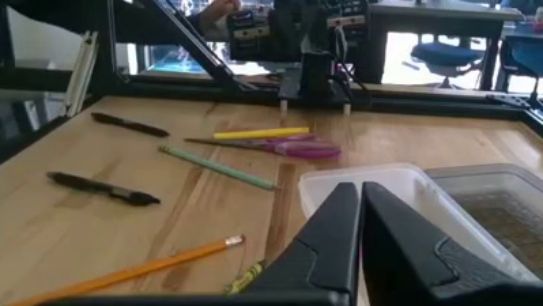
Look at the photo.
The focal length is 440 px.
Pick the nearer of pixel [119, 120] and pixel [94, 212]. pixel [94, 212]
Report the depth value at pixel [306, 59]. roughly 73.3 cm
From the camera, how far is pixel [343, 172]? roughly 48.0 cm
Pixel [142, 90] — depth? roughly 76.6 cm
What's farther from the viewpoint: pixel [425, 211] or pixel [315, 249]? pixel [425, 211]
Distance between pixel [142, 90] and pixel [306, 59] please roughly 28.4 cm
